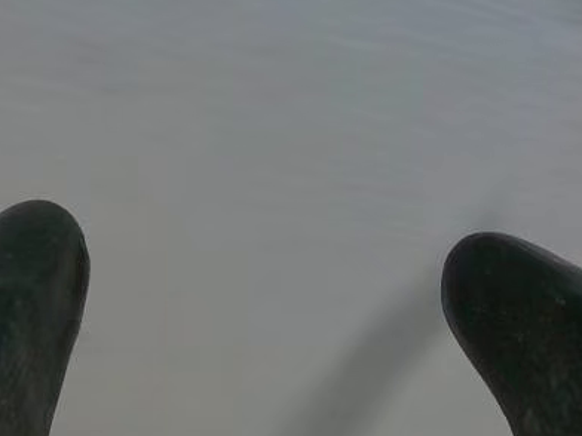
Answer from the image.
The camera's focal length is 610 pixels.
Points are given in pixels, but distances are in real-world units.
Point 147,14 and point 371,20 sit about 83 millimeters from each other.
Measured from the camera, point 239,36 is 223 millimeters away.
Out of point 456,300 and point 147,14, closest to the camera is point 456,300.
